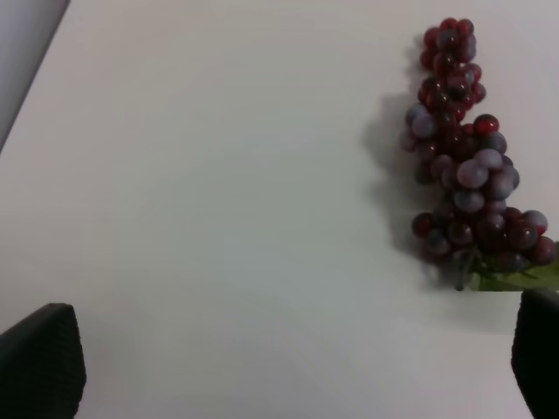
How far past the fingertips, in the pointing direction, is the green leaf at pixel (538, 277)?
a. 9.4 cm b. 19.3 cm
b
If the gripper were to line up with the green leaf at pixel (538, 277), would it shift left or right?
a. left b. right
b
